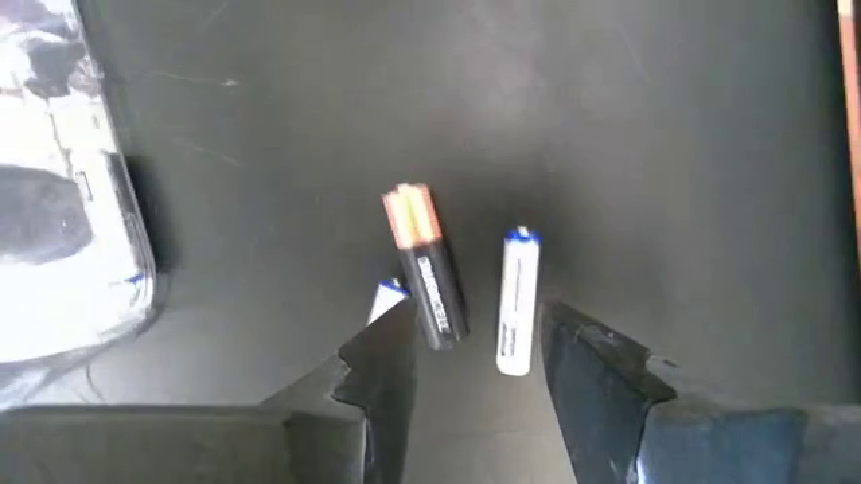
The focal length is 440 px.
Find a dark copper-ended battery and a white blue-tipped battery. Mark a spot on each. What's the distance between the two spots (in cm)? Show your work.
Dark copper-ended battery: at (427, 285), depth ≈ 13.2 cm
White blue-tipped battery: at (518, 320), depth ≈ 13.0 cm
Difference in the image plane ≈ 2.9 cm
Depth difference = 13.2 − 13.0 = 0.2 cm
Distance = √(difference in the image plane² + depth difference²) = √(2.9² + 0.2²) = 2.9 cm
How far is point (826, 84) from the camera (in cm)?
12.0
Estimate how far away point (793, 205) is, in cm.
12.5
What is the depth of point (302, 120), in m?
0.137
